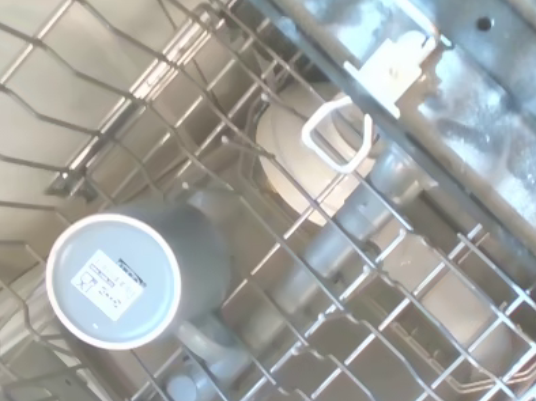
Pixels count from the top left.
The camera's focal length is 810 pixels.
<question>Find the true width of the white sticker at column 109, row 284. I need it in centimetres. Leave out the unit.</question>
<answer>3.3</answer>
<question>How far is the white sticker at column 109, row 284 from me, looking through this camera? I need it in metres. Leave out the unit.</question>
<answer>0.450</answer>
